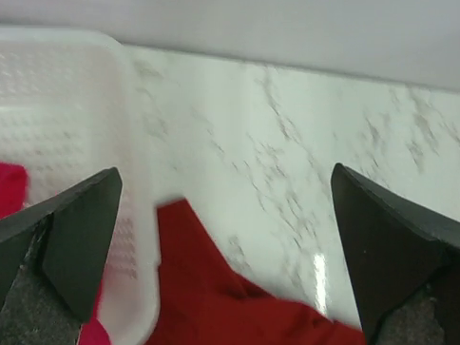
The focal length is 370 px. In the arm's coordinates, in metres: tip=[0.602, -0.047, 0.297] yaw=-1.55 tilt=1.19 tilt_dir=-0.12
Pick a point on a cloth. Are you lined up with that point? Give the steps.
Cloth: pixel (215, 313)
Where the gripper would land, going straight down: (137, 215)
Offset right in the picture ≈ 0.084 m
Offset up in the picture ≈ -0.099 m
Picture right, in the arm's axes = (cos(yaw), sin(yaw)) = (cos(-1.55), sin(-1.55)) = (0.021, -1.000)
Picture up, in the arm's axes = (-sin(yaw), cos(yaw)) = (1.000, 0.021)
Move = offset right · picture right + offset up · picture up = 0.084 · (0.021, -1.000) + (-0.099) · (1.000, 0.021) = (-0.097, -0.086) m
New position = tip + move = (0.602, -0.047) + (-0.097, -0.086) = (0.505, -0.133) m
Length of the move = √((-0.097)² + (-0.086)²) = 0.130 m
Lined up (within 0.02 m)? 0.130 ≥ 0.02, so no
